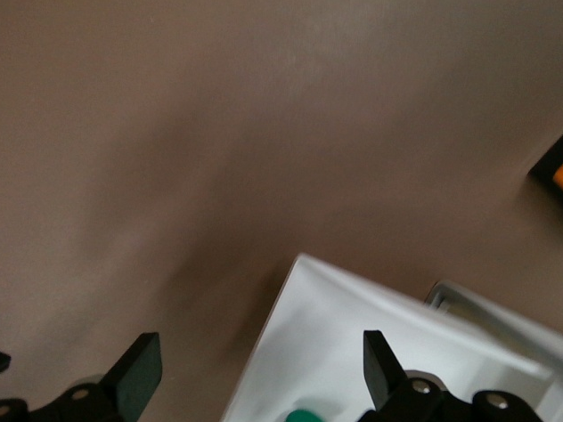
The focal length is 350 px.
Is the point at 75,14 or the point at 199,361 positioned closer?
the point at 75,14

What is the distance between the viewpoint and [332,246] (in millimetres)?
346

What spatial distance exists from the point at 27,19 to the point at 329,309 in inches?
14.05

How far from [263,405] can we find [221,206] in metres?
0.177

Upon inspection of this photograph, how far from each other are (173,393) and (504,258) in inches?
14.85

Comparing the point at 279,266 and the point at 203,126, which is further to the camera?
the point at 279,266

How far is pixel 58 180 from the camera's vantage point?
0.324m

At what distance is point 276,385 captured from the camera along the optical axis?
0.899ft

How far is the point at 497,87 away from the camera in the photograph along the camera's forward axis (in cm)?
32.5

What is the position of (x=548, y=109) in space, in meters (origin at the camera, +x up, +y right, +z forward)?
(0.099, 0.260, 0.330)

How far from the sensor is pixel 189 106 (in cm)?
31.8

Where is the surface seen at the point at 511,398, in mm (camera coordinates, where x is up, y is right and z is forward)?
(-52, 64, 94)

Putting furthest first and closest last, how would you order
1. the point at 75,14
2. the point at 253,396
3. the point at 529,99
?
the point at 529,99 → the point at 75,14 → the point at 253,396

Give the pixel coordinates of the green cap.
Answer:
[304, 415]

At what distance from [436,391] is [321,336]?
0.574ft

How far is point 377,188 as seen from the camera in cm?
33.8

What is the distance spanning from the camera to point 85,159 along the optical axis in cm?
32.2

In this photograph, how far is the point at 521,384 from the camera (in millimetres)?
230
